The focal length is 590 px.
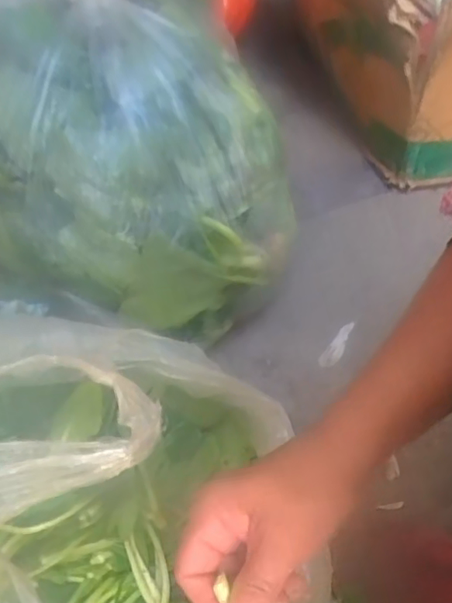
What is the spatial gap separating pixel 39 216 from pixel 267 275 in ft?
0.671

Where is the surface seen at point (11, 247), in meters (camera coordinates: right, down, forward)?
(-0.162, -0.037, 0.476)

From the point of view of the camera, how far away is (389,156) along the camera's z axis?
74.3 cm

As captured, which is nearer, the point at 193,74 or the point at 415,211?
the point at 193,74

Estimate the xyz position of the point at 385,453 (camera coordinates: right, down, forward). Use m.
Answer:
(0.079, 0.075, 0.279)

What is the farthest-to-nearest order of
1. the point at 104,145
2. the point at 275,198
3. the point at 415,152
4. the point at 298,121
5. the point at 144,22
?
the point at 298,121 > the point at 415,152 > the point at 275,198 > the point at 144,22 > the point at 104,145

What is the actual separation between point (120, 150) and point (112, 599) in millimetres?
343

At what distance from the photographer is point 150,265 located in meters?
0.488

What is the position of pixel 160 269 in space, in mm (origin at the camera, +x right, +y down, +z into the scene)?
(-51, -23, 493)

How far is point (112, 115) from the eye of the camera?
447 mm

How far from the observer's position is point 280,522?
0.263 metres

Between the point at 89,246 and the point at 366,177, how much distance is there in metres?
0.453

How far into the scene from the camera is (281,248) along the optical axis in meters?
0.570

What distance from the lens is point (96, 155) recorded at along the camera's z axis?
44.1 cm

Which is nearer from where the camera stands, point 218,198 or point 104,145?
point 104,145

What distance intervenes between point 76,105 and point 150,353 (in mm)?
178

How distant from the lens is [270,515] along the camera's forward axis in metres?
0.263

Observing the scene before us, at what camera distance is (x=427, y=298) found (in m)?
0.318

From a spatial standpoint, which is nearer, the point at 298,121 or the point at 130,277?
the point at 130,277

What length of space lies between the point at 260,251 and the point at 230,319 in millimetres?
78

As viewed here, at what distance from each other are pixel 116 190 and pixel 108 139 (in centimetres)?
3.3

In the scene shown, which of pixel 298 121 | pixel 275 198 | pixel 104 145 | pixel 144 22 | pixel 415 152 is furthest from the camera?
pixel 298 121

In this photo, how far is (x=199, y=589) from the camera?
278 mm
